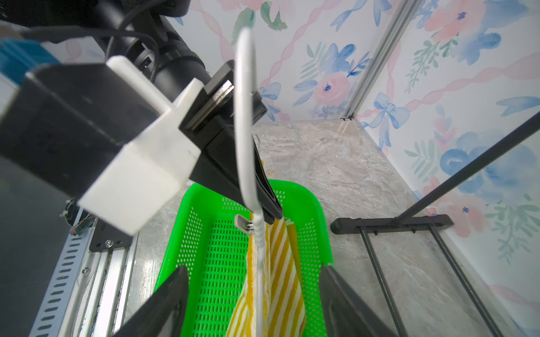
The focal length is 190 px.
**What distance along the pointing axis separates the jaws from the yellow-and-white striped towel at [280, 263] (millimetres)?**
~165 millimeters.

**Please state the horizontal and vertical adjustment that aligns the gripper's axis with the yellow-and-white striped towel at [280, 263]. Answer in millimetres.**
37 millimeters right, 198 millimeters down.

